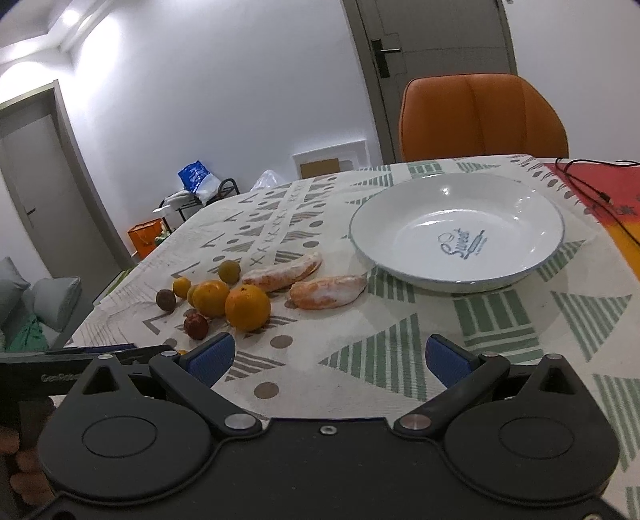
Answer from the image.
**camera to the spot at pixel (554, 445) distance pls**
3.9 centimeters

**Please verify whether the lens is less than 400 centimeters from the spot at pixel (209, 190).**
yes

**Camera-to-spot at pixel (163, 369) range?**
7.3 centimeters

